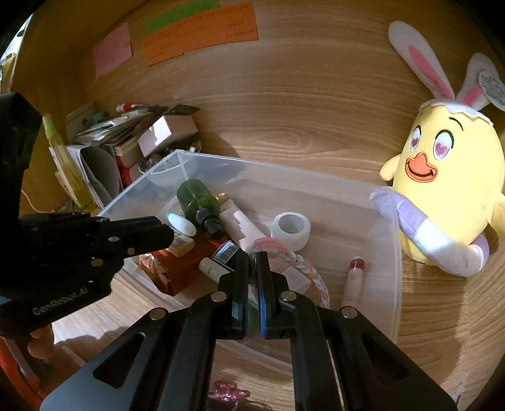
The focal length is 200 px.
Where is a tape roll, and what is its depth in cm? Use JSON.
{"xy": [290, 227], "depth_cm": 19.9}
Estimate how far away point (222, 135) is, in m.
0.30
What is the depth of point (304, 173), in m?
0.18
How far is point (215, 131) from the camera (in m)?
0.30
